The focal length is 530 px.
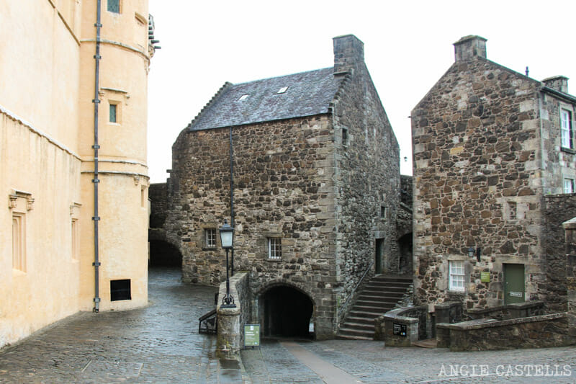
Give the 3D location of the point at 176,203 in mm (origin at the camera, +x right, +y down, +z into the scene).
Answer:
(-4636, 477, 22016)

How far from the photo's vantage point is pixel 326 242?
18328mm

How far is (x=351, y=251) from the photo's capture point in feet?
63.5

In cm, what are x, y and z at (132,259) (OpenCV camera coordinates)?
(-462, 199, 1582)

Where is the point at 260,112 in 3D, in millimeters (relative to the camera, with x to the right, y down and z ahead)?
(-1075, -3098, 20609)

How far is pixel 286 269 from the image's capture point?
1908 cm

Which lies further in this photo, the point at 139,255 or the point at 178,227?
the point at 178,227

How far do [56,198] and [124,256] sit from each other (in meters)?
3.32

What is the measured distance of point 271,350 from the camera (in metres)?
15.4

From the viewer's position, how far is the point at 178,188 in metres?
22.0

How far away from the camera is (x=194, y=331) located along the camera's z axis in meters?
13.1

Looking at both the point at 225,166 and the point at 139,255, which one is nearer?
the point at 139,255

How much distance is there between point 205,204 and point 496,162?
433 inches

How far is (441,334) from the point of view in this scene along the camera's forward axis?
47.2 ft

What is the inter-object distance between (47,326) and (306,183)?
9.67 m

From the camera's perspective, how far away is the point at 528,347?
1196 centimetres

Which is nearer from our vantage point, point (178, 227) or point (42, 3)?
point (42, 3)

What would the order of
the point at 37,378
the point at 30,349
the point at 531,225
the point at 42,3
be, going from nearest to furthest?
the point at 37,378
the point at 30,349
the point at 42,3
the point at 531,225

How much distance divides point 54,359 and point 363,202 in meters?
13.5

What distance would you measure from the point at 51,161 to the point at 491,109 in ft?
40.1

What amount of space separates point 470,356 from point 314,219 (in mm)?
8086

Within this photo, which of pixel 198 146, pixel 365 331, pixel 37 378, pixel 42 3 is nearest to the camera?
pixel 37 378

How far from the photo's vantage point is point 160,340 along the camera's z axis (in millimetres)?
11727
